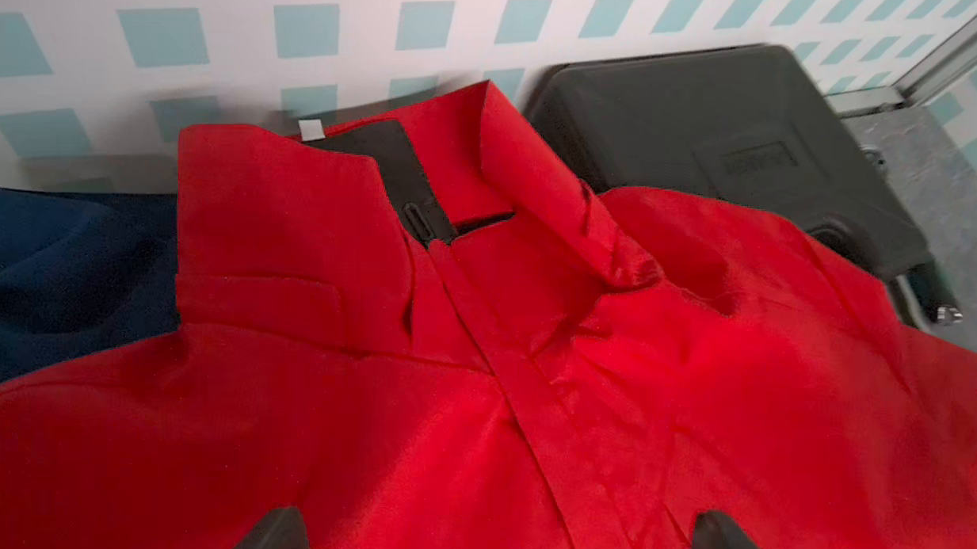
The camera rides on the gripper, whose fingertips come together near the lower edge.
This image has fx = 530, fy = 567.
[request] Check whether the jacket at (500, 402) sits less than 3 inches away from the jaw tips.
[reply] no
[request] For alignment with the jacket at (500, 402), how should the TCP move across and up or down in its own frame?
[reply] right 0.1 inches, down 2.4 inches
